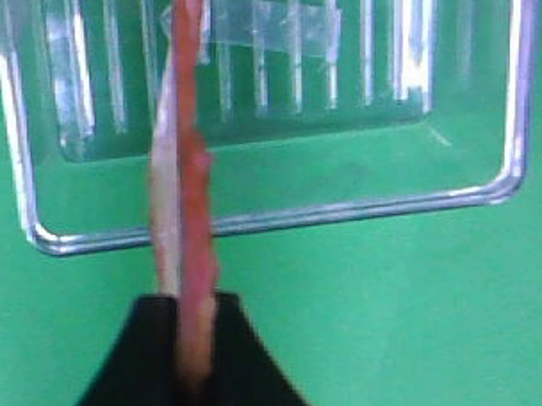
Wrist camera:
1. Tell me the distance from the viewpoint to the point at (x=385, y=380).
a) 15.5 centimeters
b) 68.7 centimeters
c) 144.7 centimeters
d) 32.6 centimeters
d)
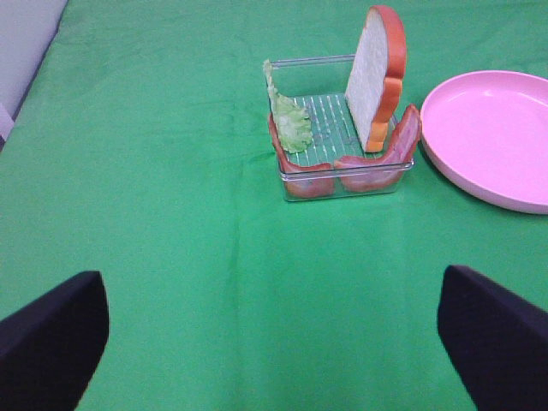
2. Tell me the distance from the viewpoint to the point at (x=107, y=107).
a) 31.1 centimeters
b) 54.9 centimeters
b)
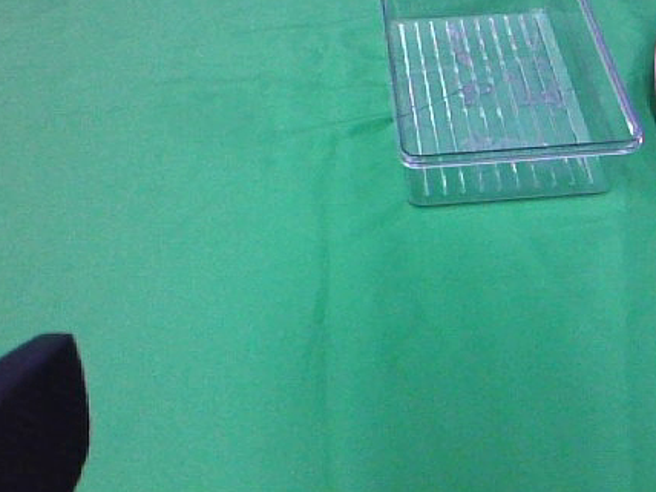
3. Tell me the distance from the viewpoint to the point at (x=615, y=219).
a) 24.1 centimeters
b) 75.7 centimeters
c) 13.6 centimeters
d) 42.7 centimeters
d)
